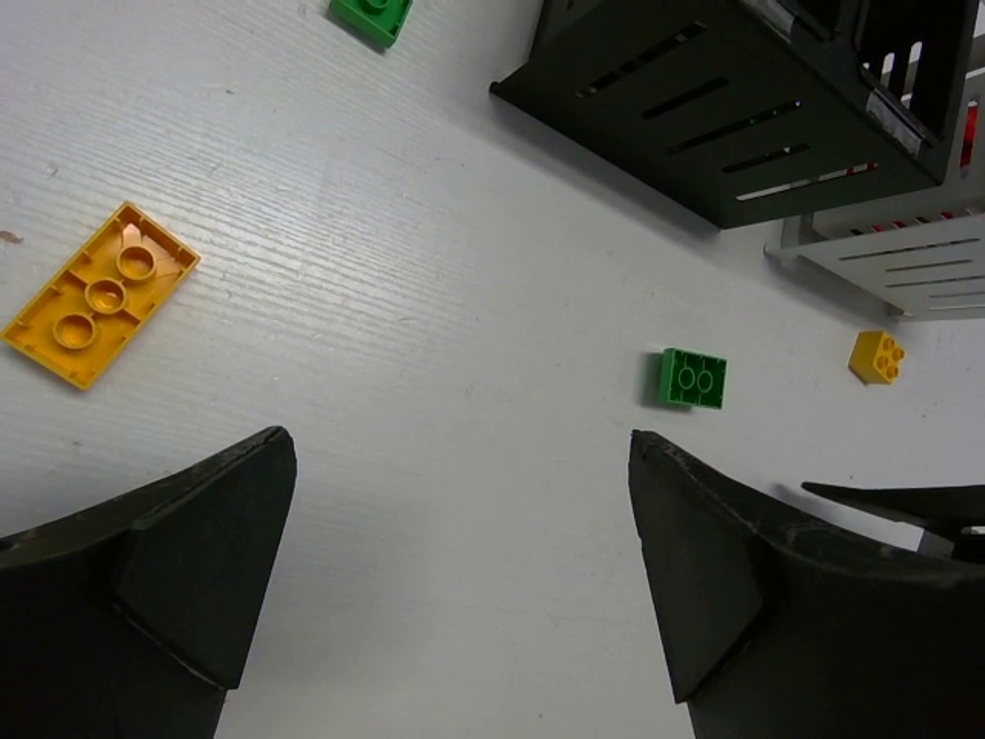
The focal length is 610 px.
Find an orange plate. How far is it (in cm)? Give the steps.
Location: (100, 291)
Edges: (43, 363), (163, 229)
Apparent size = √((163 − 43)² + (363 − 229)²) = 180 px
Actual size ≈ 6.3 cm
Depth = focal length × actual size ÷ apparent size = 610 × 6.3 ÷ 180 = 21.4 cm
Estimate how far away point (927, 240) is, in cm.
35.3
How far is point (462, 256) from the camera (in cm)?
30.9
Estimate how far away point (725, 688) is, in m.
0.09
